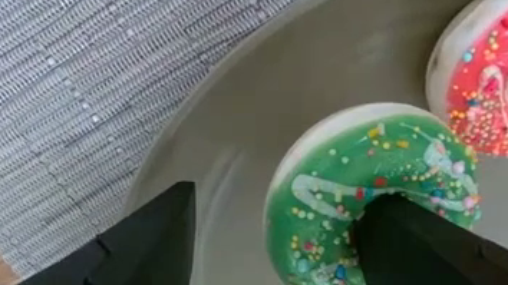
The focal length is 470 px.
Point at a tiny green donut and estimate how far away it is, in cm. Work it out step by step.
Position in the image: (381, 149)
Opposite edges: (276, 272), (448, 129)
Size in pixels = sqrt((448 - 276)**2 + (272 - 129)**2) = 224 px
Physical size ~ 5.0 cm
Depth = focal length * physical size / size in pixels = 470 * 5.0 / 224 = 10.5 cm
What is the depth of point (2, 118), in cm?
13.3
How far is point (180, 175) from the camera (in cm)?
13.9
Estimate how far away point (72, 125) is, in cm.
13.4
